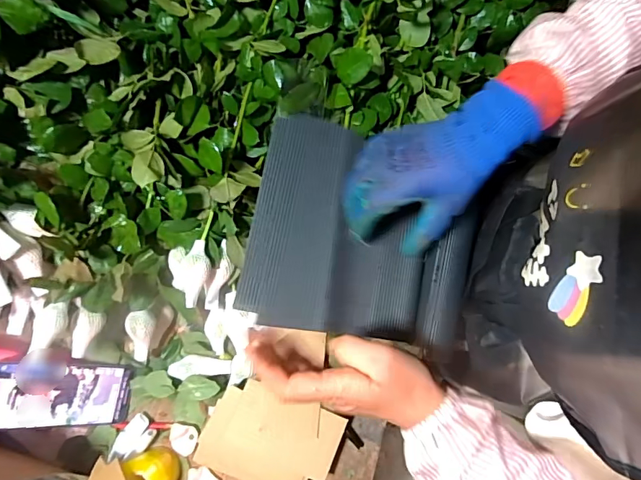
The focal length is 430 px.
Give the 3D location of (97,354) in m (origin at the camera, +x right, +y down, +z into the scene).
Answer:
(-0.300, 0.155, 0.619)

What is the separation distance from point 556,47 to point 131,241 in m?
0.499

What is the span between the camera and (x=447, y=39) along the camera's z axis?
22.63 inches

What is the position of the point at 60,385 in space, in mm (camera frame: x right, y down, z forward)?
(-317, 179, 564)

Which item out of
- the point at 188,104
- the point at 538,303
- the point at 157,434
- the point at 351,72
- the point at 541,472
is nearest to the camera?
the point at 538,303

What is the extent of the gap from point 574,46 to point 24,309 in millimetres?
655

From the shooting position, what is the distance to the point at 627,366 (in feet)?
0.768

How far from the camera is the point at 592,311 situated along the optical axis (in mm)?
260

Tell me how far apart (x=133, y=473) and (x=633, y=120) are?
2.019ft

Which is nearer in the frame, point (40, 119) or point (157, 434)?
point (40, 119)

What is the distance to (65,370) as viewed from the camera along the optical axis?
1.868 ft

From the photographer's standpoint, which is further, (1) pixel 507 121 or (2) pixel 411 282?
(2) pixel 411 282

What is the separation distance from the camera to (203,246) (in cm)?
54.4

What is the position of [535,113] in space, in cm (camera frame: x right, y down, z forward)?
(18.5, -10.9, 35.7)

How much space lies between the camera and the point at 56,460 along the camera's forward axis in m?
0.590

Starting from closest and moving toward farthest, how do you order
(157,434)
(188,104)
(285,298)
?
(285,298) → (188,104) → (157,434)

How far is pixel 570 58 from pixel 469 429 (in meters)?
0.315

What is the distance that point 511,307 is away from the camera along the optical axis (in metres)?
0.425

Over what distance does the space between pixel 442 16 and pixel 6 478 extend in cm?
79.6

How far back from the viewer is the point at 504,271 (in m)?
0.450

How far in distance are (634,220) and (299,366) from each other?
0.267m

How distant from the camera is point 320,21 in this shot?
1.859 feet

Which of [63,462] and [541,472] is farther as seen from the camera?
[63,462]
